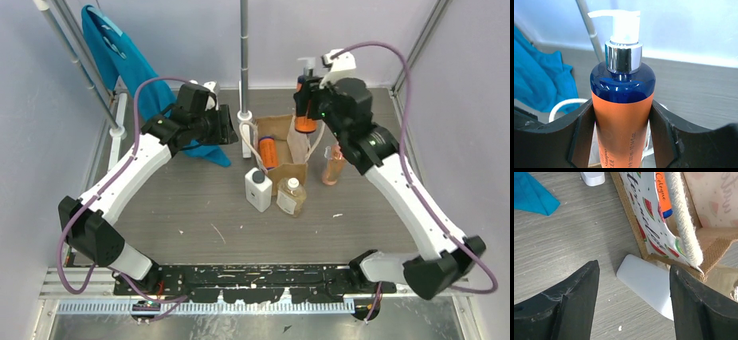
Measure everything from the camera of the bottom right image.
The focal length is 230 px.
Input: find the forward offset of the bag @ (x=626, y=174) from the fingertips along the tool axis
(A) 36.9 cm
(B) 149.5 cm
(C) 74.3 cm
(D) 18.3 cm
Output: (D)
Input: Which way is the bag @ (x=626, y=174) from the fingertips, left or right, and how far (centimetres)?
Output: Left by 1.3 cm.
